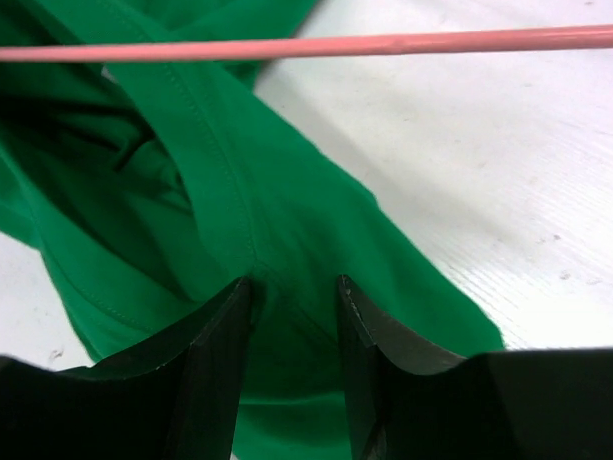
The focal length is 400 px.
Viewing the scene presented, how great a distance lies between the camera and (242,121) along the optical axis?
0.519ft

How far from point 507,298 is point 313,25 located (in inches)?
8.05

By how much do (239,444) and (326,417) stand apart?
0.036 m

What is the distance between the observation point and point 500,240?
19.6 centimetres

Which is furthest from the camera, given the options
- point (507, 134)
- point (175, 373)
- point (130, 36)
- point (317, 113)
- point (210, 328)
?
point (317, 113)

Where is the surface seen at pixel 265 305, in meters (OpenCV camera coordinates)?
(-0.016, 0.029, 0.151)

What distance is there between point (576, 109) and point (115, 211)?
0.777 ft

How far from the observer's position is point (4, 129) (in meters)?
0.177

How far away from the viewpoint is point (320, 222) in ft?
0.514

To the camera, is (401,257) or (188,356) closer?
(188,356)

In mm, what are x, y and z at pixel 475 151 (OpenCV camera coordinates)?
(91, -42, 212)

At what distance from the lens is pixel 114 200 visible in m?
0.182

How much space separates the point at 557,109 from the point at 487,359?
0.224 m

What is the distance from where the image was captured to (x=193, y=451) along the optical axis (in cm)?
7.4

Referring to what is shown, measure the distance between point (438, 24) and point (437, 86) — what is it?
44mm

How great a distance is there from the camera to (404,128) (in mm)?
225

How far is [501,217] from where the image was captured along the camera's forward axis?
7.85 inches

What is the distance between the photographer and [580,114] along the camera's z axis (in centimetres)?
20.5

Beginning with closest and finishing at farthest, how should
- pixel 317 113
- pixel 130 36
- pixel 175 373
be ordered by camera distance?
1. pixel 175 373
2. pixel 130 36
3. pixel 317 113

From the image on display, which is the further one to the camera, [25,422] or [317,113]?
[317,113]

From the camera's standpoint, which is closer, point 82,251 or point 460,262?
point 82,251

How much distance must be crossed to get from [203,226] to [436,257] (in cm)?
11.7

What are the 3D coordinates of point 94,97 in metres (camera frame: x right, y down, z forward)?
(-0.104, -0.065, 0.192)
